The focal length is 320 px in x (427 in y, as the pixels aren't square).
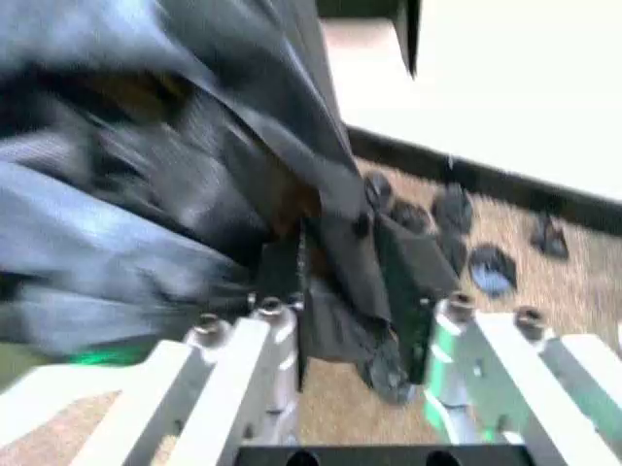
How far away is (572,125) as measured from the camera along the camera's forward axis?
39.6cm

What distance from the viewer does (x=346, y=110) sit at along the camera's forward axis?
1.734ft

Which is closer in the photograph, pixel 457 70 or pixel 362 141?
pixel 457 70

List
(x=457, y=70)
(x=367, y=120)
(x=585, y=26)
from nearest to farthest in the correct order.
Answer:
(x=585, y=26) → (x=457, y=70) → (x=367, y=120)

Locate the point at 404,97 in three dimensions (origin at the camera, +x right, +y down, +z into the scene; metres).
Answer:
(0.147, -0.154, 0.475)

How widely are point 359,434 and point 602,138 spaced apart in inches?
16.30

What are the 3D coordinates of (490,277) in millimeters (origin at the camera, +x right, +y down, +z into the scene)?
(261, 46, 448)

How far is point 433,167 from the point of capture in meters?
0.532

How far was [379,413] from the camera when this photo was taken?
41.1 cm

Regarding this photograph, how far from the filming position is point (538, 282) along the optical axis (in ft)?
1.449

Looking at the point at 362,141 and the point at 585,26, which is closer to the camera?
the point at 585,26

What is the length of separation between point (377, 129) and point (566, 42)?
251 mm

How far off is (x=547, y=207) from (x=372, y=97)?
296 millimetres

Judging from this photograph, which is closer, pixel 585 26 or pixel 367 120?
pixel 585 26

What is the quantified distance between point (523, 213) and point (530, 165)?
6.7cm

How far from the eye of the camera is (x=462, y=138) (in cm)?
47.7

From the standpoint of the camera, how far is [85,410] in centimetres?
45.9

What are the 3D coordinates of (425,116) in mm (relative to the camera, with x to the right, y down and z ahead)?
(180, -135, 482)

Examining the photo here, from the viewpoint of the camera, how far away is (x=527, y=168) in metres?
0.459

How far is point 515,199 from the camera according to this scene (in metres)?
0.496

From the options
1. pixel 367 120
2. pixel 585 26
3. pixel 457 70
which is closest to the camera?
pixel 585 26

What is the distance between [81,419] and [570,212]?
0.757m

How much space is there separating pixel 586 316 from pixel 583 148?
166 mm
